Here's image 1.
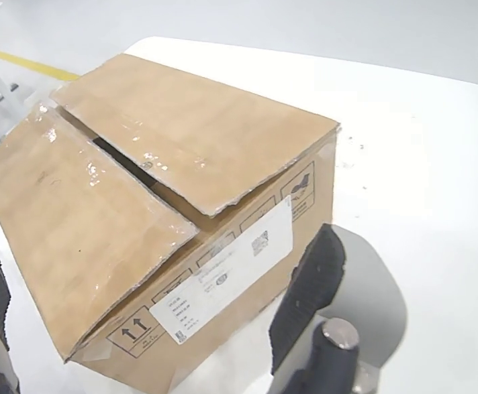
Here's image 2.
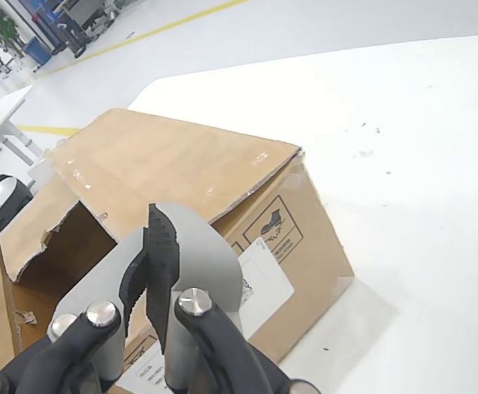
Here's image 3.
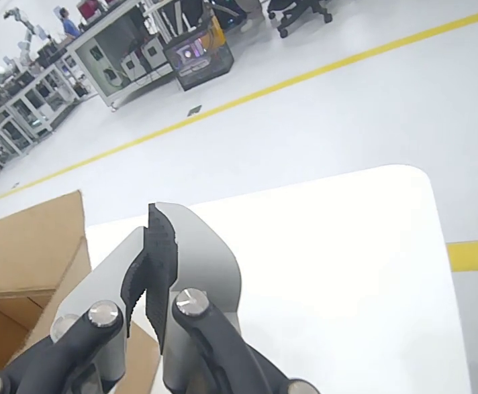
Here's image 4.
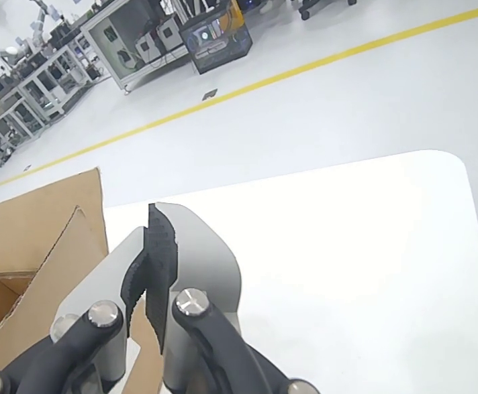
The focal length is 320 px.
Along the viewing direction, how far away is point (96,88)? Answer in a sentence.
The depth is 448.0 centimeters.
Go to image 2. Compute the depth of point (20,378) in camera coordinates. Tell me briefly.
Somewhere near 6.0 centimeters.
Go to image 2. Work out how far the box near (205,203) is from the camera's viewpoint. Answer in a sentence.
The box near (205,203) sits about 21.1 centimeters away.
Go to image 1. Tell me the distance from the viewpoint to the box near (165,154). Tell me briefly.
Close to 24.9 centimeters.
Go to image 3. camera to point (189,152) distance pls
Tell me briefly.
Approximately 214.8 centimeters.
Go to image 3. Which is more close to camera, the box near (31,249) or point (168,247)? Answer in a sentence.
Point (168,247) is closest.
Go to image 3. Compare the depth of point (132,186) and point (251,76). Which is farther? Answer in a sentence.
Point (251,76) is the more distant one.
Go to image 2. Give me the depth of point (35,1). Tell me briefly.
Depth: 387.3 centimeters.
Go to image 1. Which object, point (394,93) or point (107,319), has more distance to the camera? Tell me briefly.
Point (394,93).
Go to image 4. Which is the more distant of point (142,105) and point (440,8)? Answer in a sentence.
Point (142,105) is more distant.
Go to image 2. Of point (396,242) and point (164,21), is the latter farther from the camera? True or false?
True
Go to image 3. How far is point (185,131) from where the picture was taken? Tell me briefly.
About 240.9 centimeters.
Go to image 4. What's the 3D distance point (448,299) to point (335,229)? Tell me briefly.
Best guess: 15.0 centimeters.
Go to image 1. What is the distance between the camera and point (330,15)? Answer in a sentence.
It's 184.1 centimeters away.
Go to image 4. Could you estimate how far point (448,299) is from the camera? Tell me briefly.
Around 35.7 centimeters.
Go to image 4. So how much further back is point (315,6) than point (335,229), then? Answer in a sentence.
I'd say 243.1 centimeters.
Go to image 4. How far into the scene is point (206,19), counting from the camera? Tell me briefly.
277.5 centimeters, roughly.
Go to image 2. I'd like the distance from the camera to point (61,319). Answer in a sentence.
Its depth is about 7.2 centimeters.
